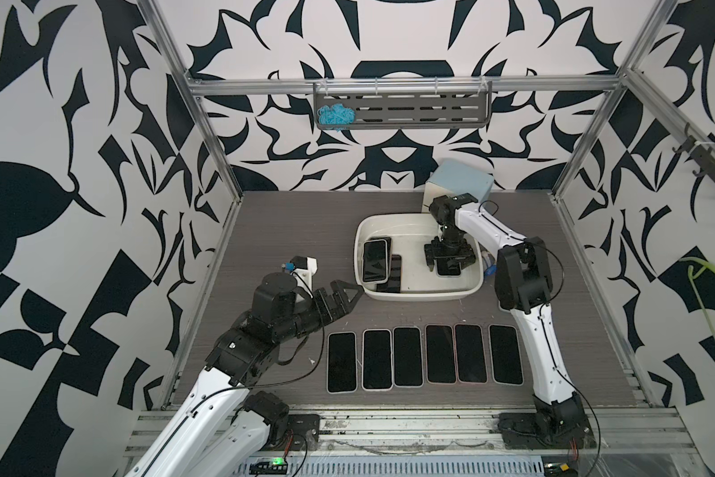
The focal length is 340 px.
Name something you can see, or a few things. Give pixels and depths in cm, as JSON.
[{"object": "phone grey case", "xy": [407, 370], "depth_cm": 82.4}, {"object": "phone pale blue case", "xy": [342, 347], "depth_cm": 86.8}, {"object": "phone dark case", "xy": [441, 367], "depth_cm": 83.5}, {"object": "phone white case", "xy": [377, 343], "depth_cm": 87.7}, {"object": "green hose loop", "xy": [691, 260], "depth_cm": 72.3}, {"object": "blue crumpled cloth", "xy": [337, 115], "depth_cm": 92.3}]
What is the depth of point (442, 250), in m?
0.93
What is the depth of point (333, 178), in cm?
122.7
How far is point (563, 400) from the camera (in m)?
0.66
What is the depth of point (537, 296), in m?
0.65
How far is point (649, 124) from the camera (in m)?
0.85
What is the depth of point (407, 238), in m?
1.10
